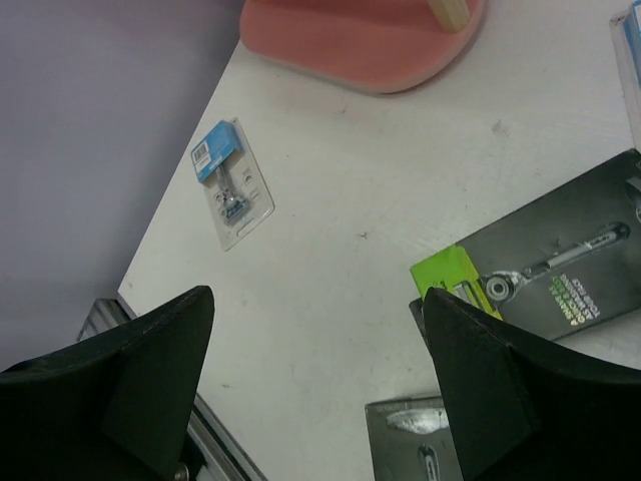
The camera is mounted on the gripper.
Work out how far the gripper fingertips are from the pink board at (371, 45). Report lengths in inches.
15.7
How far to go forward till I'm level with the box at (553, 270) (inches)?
3.2
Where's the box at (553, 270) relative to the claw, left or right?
right
